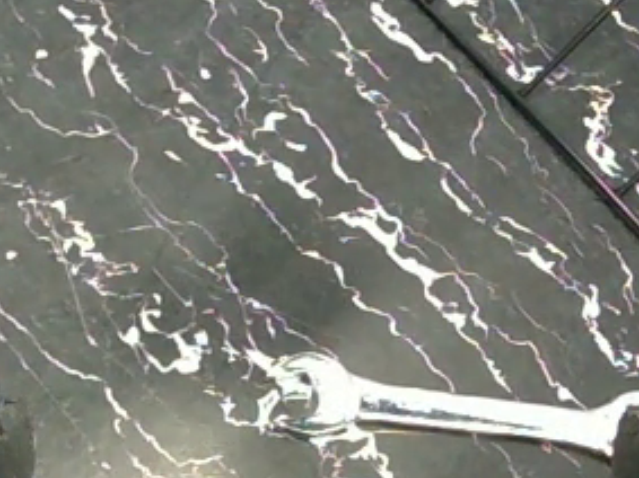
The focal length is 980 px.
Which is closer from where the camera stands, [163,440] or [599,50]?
[163,440]

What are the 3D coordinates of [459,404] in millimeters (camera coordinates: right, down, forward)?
(72, 86, 499)

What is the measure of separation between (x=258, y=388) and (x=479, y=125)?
0.718 feet

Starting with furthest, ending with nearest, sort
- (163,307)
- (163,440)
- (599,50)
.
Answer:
(599,50), (163,307), (163,440)

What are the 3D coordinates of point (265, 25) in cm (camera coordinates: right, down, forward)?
(-3.2, -12.6, 59.3)

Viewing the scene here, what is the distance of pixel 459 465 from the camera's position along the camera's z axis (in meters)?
0.485

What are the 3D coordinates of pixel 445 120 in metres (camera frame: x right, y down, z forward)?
(0.076, -0.070, 0.586)

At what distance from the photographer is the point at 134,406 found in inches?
18.37

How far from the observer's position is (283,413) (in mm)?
479

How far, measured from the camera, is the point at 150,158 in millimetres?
534

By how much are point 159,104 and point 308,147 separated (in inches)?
3.40

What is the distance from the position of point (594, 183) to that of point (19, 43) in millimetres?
342

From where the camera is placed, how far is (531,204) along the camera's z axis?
1.872 feet

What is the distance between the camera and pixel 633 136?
61.1 centimetres

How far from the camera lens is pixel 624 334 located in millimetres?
541

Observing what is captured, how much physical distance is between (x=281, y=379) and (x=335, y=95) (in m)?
0.181

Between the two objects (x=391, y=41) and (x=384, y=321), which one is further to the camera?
(x=391, y=41)

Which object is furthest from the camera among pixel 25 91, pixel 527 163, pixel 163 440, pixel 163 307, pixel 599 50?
pixel 599 50

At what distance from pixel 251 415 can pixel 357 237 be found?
119 millimetres

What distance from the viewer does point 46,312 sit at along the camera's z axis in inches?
18.93

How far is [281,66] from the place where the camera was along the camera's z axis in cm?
58.2

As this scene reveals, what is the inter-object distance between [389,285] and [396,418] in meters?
0.076

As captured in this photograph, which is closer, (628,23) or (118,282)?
(118,282)
